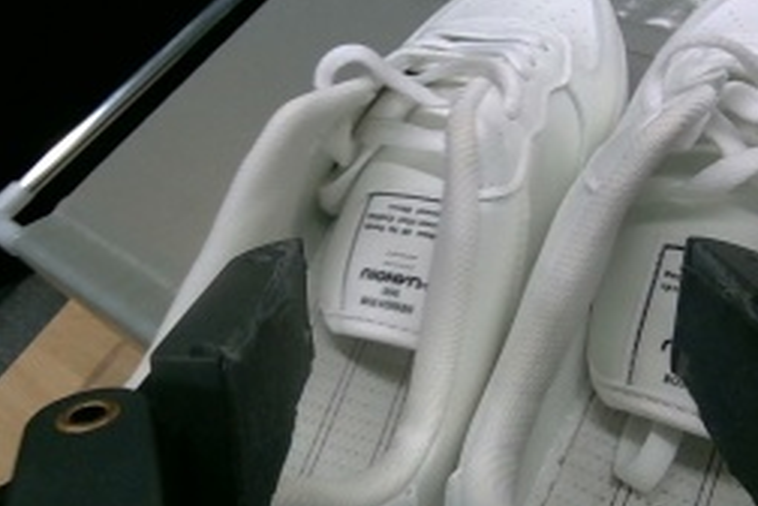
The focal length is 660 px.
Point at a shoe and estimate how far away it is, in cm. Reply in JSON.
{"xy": [413, 167], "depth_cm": 20.2}
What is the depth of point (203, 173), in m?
0.32
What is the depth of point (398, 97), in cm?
20.0
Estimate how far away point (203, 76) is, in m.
0.36
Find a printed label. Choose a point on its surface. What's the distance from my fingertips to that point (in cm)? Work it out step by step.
Where the fingertips would meet: pixel (492, 287), depth ≈ 11.2 cm
Printed label: pixel (386, 275), depth ≈ 19.1 cm
Forward = object depth - fingertip depth = 19.1 - 11.2 = 7.9 cm
Right of the fingertips ≈ -2.5 cm
Down from the fingertips ≈ 0.1 cm
Total distance = sqrt(forward^2 + right^2 + down^2) = sqrt(7.9^2 + (-2.5)^2 + 0.1^2) = 8.3 cm
